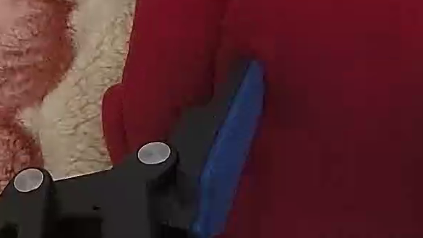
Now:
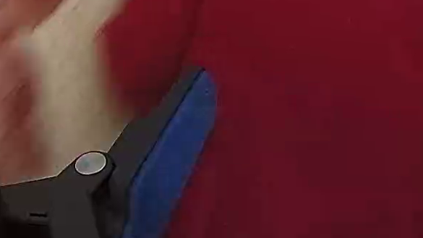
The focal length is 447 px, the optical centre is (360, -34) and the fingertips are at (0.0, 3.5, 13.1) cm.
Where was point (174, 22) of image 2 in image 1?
[194, 48]
